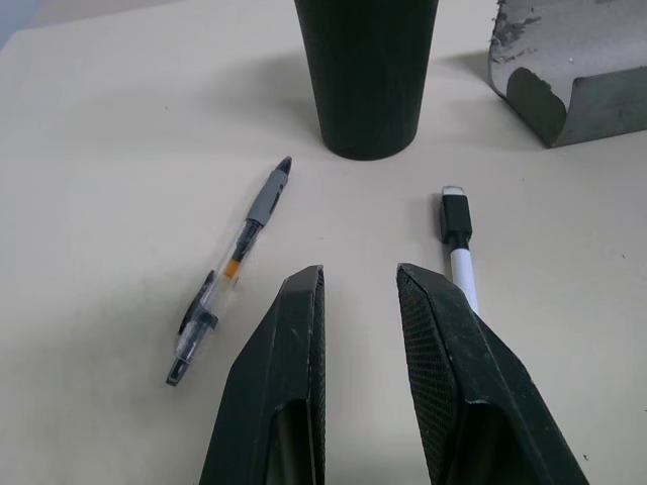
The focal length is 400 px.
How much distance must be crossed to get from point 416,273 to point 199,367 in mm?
112

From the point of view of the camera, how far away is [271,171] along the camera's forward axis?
0.783 ft

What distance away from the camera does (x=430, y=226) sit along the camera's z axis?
7.85 inches

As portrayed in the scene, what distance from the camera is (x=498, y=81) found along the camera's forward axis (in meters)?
0.274

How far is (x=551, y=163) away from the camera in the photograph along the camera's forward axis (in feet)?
0.718

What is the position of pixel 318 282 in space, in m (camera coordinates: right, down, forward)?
(-0.002, 0.008, 0.090)

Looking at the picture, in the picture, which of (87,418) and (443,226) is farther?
(443,226)

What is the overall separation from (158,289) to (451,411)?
0.536 ft

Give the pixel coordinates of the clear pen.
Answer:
(232, 267)

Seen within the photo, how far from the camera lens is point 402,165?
0.762ft

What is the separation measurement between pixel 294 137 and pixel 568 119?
0.159m

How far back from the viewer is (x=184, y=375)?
16.2cm

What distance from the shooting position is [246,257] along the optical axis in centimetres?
19.7

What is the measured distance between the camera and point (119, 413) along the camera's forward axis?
154 millimetres

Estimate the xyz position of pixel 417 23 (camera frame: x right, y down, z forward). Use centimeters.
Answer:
(4.3, -10.4, 18.4)

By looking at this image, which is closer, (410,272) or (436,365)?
(436,365)

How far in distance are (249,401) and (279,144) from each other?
0.213m

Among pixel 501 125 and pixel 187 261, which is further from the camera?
pixel 501 125
